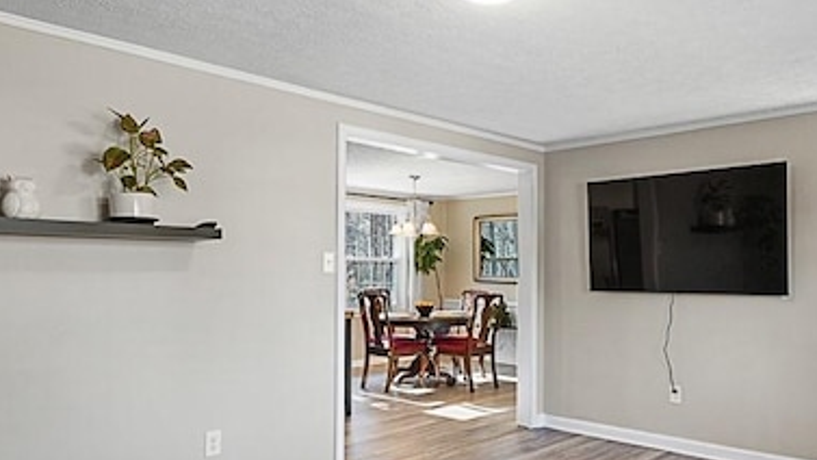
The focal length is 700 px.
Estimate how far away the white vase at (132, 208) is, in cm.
304.7
